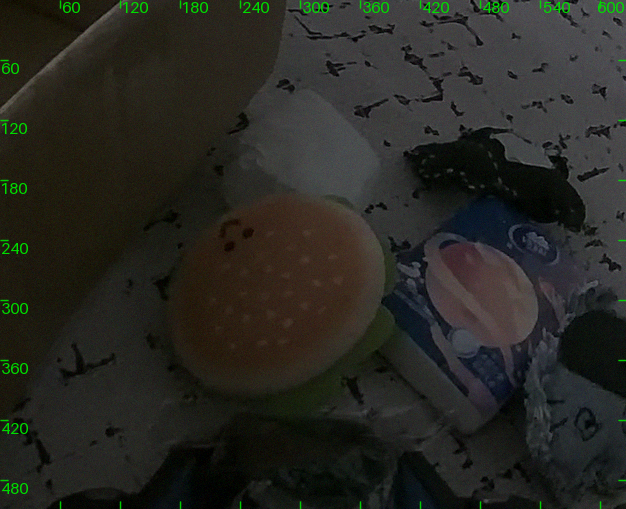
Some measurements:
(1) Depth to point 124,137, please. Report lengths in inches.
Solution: 5.7 in
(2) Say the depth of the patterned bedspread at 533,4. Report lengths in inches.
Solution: 12.5 in
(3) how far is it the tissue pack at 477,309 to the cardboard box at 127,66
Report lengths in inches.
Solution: 4.6 in
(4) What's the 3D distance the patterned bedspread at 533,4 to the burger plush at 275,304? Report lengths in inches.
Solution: 9.7 in
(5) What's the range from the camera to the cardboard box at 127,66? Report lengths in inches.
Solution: 5.1 in
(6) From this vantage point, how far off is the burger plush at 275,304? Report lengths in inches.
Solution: 6.3 in
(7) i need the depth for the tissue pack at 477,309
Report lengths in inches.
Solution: 7.5 in
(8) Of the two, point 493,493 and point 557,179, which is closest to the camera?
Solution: Point 493,493
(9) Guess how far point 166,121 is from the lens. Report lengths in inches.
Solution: 6.3 in
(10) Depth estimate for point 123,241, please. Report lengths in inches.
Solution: 6.8 in
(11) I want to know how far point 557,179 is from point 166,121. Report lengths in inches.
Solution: 5.5 in
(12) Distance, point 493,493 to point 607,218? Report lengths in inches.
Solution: 5.3 in
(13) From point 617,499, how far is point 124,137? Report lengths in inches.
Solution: 7.0 in
